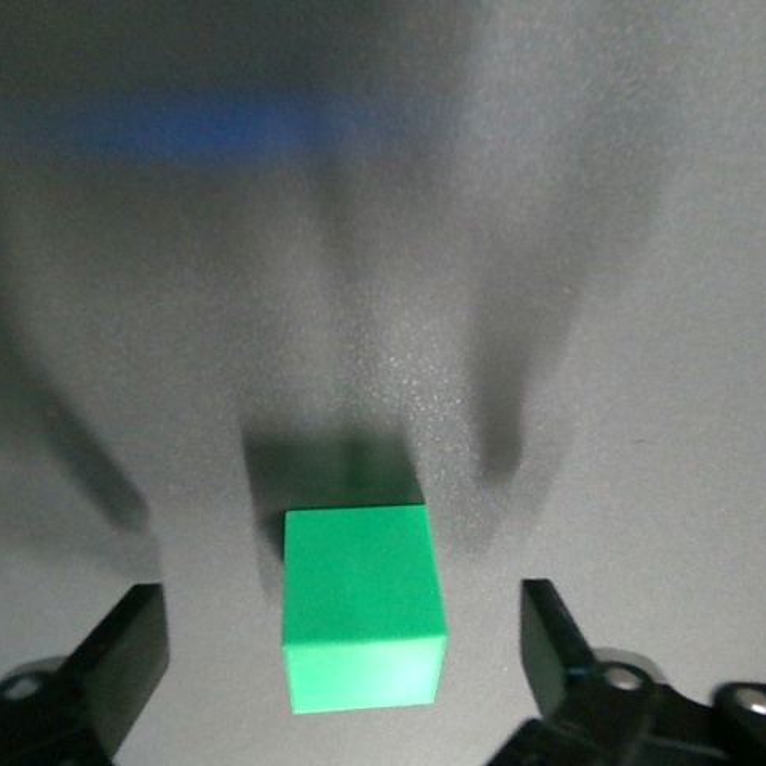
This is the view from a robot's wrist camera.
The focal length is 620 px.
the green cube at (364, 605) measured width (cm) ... 3
